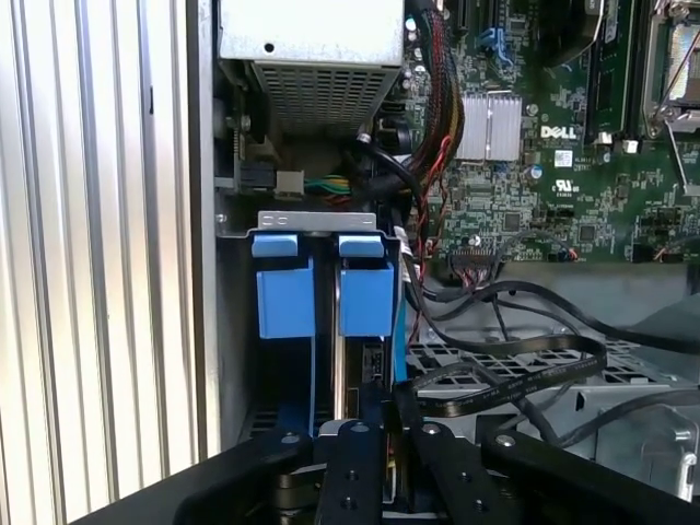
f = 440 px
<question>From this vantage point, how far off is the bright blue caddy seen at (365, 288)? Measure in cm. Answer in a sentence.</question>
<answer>The range from the camera to the bright blue caddy seen at (365, 288) is 17 cm.</answer>
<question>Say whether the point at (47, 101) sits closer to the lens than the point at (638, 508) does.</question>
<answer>no</answer>
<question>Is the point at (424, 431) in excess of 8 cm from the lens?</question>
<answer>yes</answer>
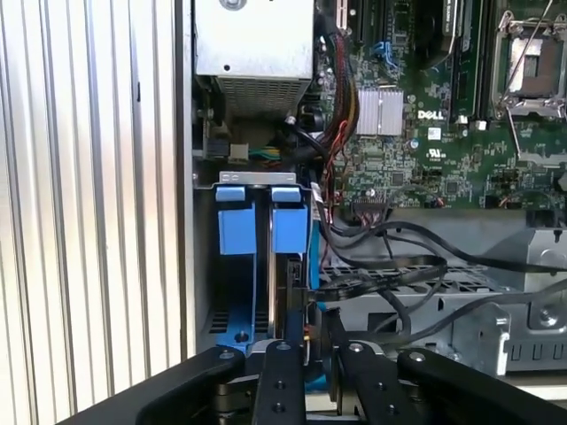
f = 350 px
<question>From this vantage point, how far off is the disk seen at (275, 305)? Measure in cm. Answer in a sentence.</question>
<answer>The range from the camera to the disk seen at (275, 305) is 22 cm.</answer>
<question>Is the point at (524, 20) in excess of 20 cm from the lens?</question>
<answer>yes</answer>
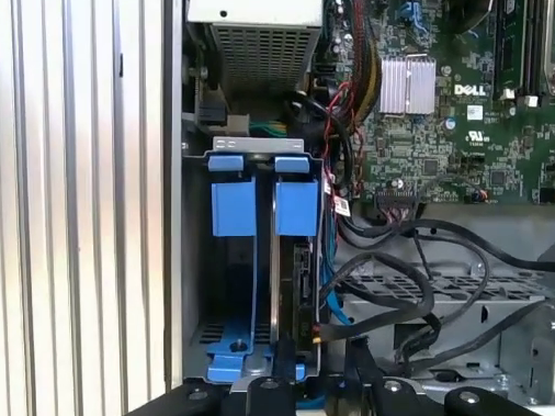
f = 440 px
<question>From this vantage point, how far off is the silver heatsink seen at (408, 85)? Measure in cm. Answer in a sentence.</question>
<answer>The range from the camera to the silver heatsink seen at (408, 85) is 35 cm.</answer>
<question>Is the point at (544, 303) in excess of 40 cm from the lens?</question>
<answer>no</answer>
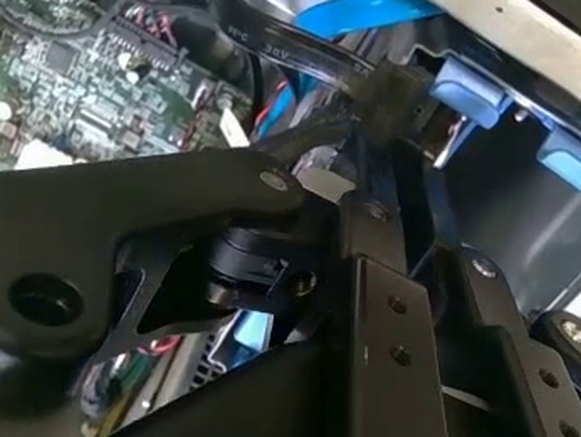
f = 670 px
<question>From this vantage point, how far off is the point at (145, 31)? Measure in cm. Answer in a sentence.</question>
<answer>The range from the camera to the point at (145, 31) is 30 cm.</answer>
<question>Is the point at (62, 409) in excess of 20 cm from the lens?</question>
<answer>no</answer>
